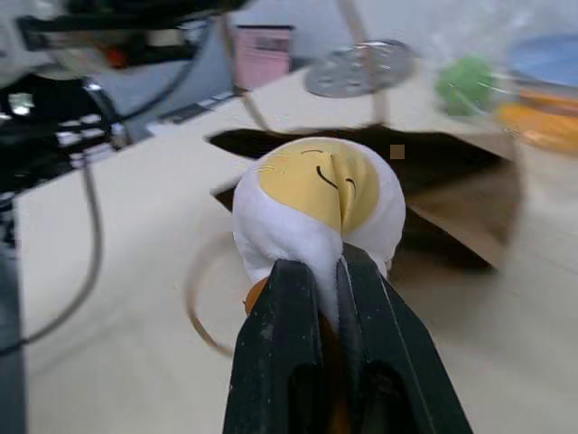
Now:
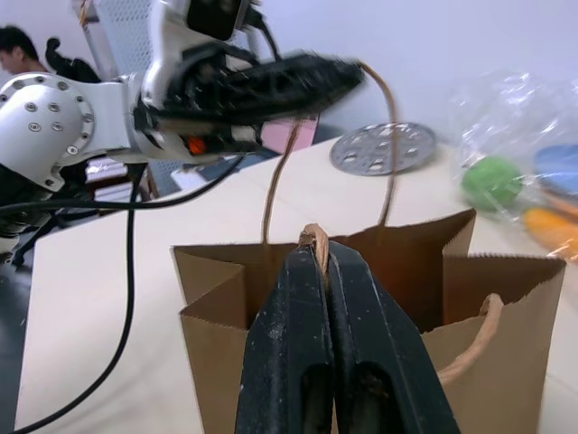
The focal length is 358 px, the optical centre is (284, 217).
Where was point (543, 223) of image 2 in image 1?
[515, 115]
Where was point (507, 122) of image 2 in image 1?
[478, 21]
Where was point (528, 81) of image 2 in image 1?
out of view
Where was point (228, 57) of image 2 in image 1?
out of view
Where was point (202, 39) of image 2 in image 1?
out of view
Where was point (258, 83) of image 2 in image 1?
out of view
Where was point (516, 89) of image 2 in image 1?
out of view
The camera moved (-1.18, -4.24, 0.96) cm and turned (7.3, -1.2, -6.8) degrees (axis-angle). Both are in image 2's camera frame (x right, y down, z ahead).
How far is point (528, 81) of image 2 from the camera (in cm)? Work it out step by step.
In image 1: out of view, so can't triangulate
Estimated depth ≈ 53.9 cm
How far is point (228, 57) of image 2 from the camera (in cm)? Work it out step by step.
In image 1: out of view, so can't triangulate
Estimated depth ≈ 18.6 cm
